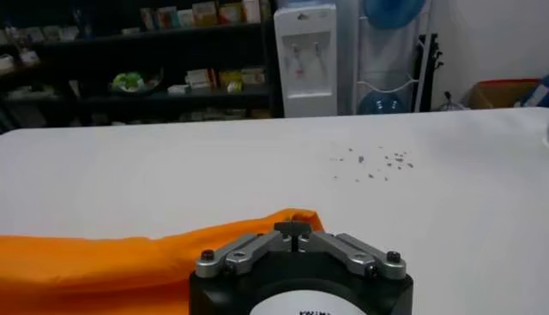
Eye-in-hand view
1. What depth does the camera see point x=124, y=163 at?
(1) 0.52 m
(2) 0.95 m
(1)
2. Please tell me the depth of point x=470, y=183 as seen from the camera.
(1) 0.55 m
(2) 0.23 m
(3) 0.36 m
(3)
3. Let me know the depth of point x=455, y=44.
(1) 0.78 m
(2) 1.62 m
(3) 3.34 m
(2)
